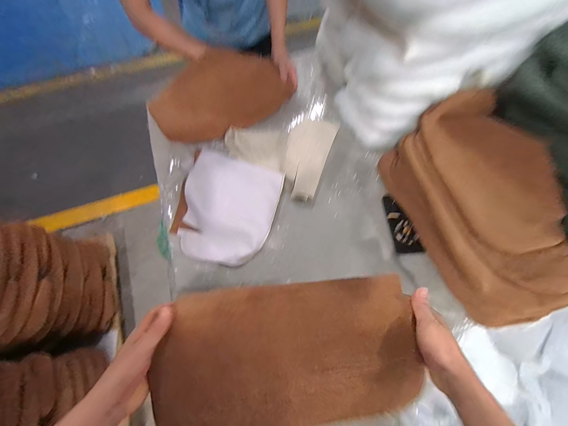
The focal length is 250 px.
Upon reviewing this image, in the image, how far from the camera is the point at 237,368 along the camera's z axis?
37.5 centimetres

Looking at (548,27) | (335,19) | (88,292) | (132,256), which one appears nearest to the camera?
(548,27)

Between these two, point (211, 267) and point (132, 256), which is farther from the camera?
point (132, 256)

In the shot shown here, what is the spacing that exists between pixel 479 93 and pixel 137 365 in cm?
87.1

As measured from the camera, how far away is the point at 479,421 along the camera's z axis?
288mm

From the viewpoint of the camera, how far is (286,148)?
2.283 feet

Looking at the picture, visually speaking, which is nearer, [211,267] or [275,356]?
[275,356]

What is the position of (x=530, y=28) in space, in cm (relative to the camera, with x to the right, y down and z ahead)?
(49.6, -37.1, 49.4)

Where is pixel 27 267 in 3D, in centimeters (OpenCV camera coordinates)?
(-94.8, 20.3, 90.9)

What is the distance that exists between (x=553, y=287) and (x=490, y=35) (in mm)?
504

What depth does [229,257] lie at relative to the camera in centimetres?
62.3

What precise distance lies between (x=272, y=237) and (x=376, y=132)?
0.412m

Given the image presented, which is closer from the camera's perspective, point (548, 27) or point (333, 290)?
point (333, 290)

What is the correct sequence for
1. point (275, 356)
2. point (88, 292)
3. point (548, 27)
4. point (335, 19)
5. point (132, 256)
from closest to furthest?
1. point (275, 356)
2. point (548, 27)
3. point (335, 19)
4. point (88, 292)
5. point (132, 256)

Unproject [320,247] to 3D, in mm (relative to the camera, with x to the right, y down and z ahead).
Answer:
(93, 88, 626)

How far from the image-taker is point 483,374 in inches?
31.05

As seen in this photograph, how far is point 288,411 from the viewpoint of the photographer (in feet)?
1.255

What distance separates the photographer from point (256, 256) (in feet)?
2.057

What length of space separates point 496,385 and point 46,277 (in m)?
1.658

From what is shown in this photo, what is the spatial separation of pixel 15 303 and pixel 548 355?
1868mm

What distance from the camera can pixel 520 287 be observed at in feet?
1.576

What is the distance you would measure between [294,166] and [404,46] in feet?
1.148

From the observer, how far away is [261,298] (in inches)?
15.92
